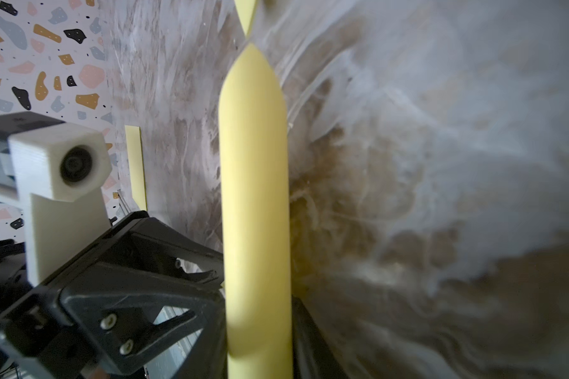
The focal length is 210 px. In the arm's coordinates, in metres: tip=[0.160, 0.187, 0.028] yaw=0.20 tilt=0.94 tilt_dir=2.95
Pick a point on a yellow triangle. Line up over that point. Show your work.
Yellow triangle: pixel (244, 14)
Spot straight below the gripper: (290, 293)
Offset right in the image: about -0.013 m
Offset up in the image: about 0.117 m
Image right, in the arm's axes = (cos(yaw), sin(yaw)) = (cos(0.20), sin(0.20)) = (0.980, 0.199)
Image up, in the arm's axes = (-sin(yaw), cos(yaw)) = (-0.199, 0.980)
Move = offset right * image right + offset up * image up = -0.013 * (0.980, 0.199) + 0.117 * (-0.199, 0.980) = (-0.036, 0.112) m
Target = tip + move = (0.160, 0.187) + (-0.036, 0.112) = (0.124, 0.299) m
Distance to move = sqrt((-0.036)^2 + 0.112^2) = 0.118 m
Lined up before the move (within 0.02 m)? 0.118 >= 0.02, so no
